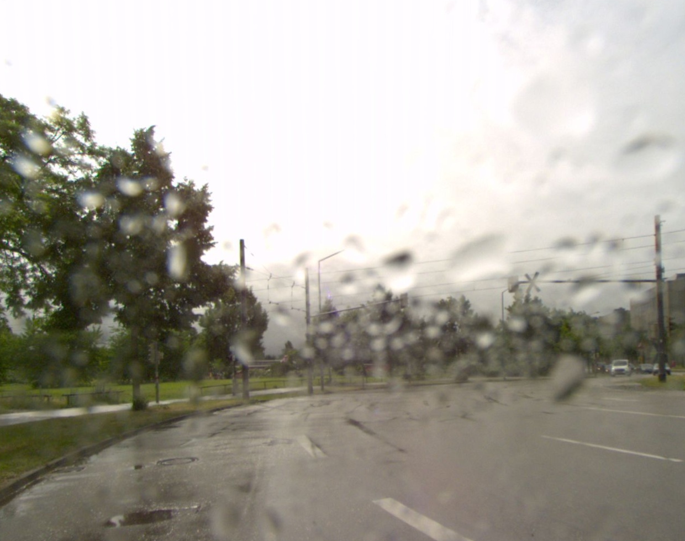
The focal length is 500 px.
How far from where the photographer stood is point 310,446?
10007 mm

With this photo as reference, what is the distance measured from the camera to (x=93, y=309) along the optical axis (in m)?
20.6

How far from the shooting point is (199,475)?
7.73 meters

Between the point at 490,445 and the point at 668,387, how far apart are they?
16902mm

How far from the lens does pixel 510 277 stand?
29760mm

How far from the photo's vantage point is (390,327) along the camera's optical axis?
46.7m

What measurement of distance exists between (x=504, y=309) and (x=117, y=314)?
4429 centimetres

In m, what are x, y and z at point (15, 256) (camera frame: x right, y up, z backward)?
(-12.28, 0.37, -19.91)

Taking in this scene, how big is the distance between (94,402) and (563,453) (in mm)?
25816

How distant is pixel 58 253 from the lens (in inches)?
792

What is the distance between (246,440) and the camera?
445 inches

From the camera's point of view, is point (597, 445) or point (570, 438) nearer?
point (597, 445)

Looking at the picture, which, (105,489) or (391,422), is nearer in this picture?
(105,489)

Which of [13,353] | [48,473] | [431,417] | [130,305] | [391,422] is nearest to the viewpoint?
[48,473]

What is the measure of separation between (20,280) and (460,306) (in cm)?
3982

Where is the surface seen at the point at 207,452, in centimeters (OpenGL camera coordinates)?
(-276, -373, -989)

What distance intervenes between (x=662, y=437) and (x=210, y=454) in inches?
349

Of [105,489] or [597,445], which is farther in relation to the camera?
[597,445]

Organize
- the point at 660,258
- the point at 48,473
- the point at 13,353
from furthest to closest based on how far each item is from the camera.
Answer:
1. the point at 13,353
2. the point at 660,258
3. the point at 48,473

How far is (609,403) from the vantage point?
1617 centimetres

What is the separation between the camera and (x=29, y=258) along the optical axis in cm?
2022

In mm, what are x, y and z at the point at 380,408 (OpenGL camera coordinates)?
(1471, -5298, -18637)

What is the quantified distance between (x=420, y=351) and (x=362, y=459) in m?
49.5
